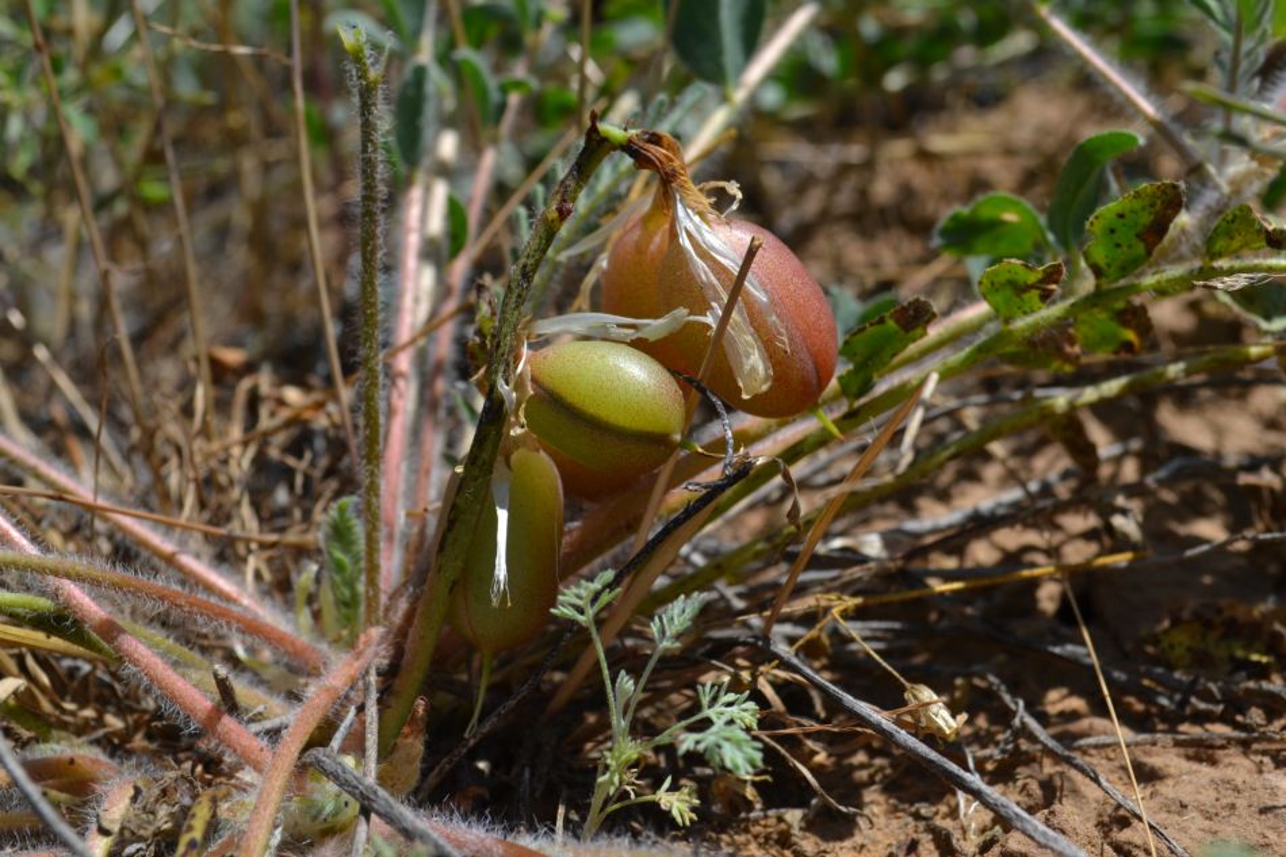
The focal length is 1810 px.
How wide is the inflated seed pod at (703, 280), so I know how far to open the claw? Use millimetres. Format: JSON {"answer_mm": 17}
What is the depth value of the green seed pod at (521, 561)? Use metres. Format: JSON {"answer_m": 0.18}
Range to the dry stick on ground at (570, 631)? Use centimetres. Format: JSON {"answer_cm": 18}
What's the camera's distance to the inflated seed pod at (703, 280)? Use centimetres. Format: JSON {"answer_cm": 18}
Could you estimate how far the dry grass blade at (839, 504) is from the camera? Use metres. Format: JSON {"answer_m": 0.19}
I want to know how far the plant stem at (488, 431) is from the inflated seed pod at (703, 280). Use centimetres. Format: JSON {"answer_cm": 3}
